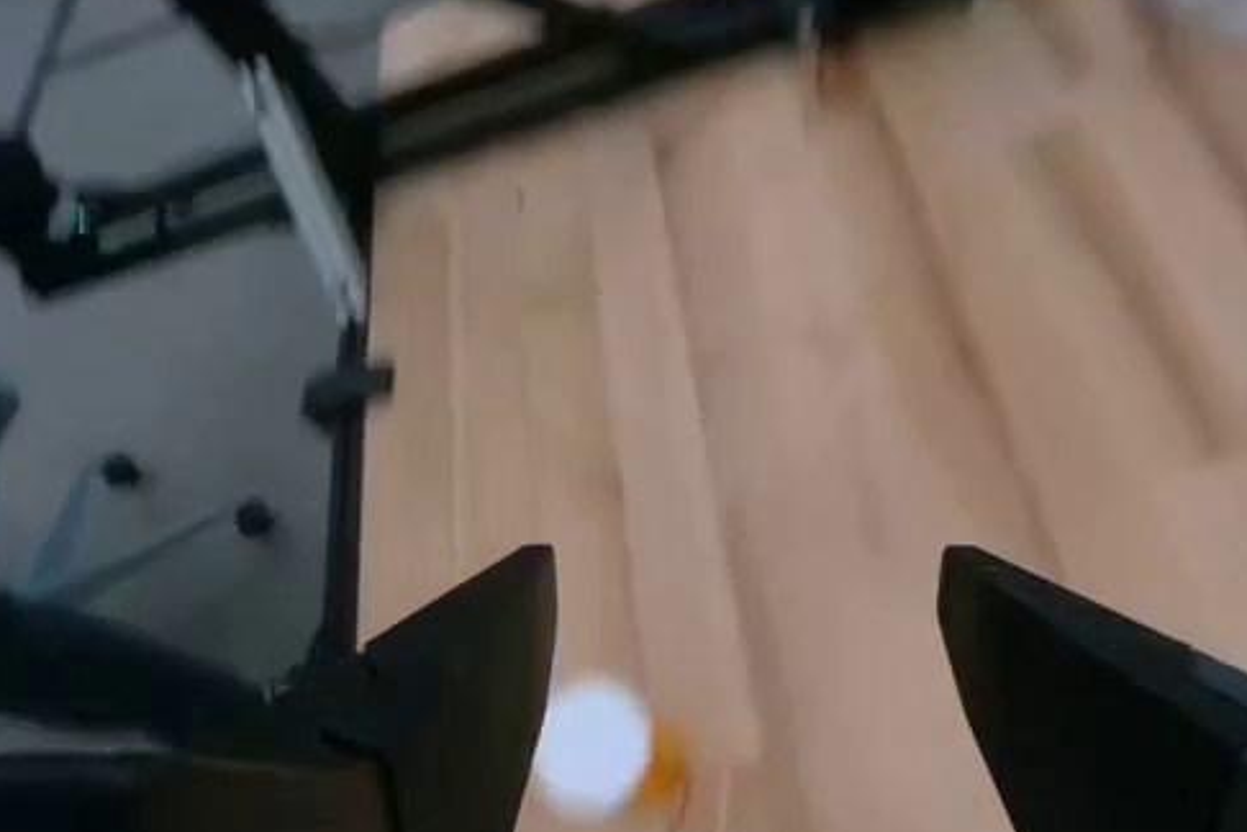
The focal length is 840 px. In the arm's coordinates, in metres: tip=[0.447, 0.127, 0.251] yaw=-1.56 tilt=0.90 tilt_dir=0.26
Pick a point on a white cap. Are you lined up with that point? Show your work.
White cap: at (591, 763)
Going straight down, the gripper lands at: (899, 789)
Offset right in the picture ≈ -0.102 m
Offset up in the picture ≈ 0.004 m
Picture right, in the arm's axes = (cos(yaw), sin(yaw)) = (cos(-1.56), sin(-1.56)) = (0.011, -1.000)
Picture up, in the arm's axes = (-sin(yaw), cos(yaw)) = (1.000, 0.011)
Move = offset right · picture right + offset up · picture up = -0.102 · (0.011, -1.000) + 0.004 · (1.000, 0.011) = (0.003, 0.102) m
Target = tip + move = (0.447, 0.127) + (0.003, 0.102) = (0.450, 0.229) m
Length of the move = √(0.003² + 0.102²) = 0.102 m
Lined up (within 0.02 m)? 0.102 ≥ 0.02, so no
